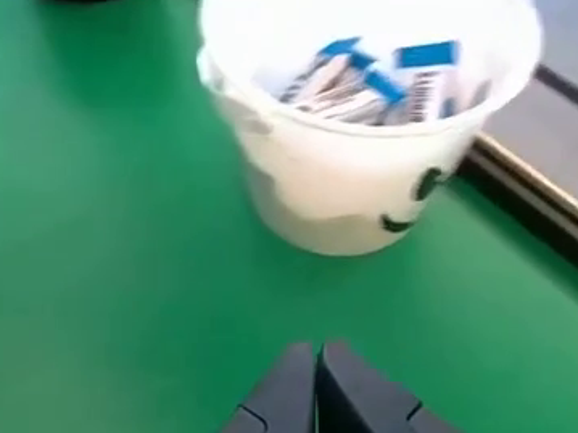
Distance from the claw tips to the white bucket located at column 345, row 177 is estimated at 131 millimetres.
